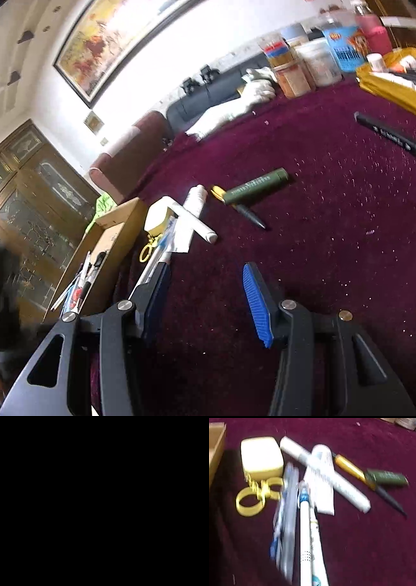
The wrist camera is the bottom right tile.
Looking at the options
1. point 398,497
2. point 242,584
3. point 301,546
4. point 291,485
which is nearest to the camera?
point 242,584

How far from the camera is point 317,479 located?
221mm

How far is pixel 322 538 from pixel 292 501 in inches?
1.87

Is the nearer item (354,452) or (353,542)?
(353,542)

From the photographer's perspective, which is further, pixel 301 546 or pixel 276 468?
pixel 276 468

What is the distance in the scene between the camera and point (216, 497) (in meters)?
0.181

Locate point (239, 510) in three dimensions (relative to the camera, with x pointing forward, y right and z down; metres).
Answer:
(0.177, -0.069, 0.006)

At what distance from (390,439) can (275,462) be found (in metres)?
0.297

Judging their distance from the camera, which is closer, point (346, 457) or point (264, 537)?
point (264, 537)

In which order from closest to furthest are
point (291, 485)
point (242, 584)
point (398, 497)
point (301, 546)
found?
1. point (242, 584)
2. point (301, 546)
3. point (291, 485)
4. point (398, 497)

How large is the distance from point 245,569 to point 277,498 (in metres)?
0.083

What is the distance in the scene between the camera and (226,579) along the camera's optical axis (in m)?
0.128

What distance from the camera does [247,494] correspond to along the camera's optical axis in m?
0.194

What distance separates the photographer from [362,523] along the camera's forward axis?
20.0 centimetres

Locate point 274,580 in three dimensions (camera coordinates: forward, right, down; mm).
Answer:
(134, -29, 58)

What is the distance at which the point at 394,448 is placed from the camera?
1.191 feet

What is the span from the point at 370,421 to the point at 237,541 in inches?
17.09

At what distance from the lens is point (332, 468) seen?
9.58 inches

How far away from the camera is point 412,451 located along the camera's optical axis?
1.267 ft

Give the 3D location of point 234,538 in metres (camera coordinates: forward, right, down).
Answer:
(0.154, -0.067, 0.029)

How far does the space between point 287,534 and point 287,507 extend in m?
0.031

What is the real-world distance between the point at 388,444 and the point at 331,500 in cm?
24.5

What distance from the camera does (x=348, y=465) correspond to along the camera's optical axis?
257 millimetres
